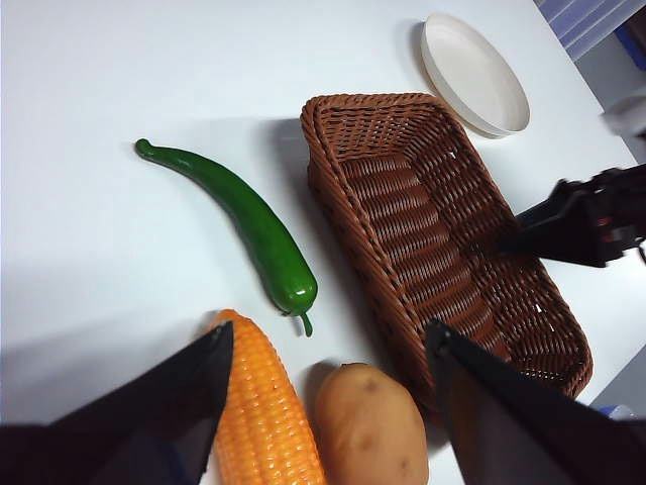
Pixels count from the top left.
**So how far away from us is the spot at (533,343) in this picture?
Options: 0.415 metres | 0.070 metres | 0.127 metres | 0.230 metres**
0.415 metres

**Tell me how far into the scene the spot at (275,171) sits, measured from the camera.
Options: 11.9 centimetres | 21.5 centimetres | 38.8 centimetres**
38.8 centimetres

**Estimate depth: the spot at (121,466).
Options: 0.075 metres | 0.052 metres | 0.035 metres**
0.075 metres

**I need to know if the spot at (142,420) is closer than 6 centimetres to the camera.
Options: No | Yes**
No

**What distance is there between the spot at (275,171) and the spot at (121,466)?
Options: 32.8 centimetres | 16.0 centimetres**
32.8 centimetres

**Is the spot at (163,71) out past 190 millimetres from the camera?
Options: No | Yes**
Yes

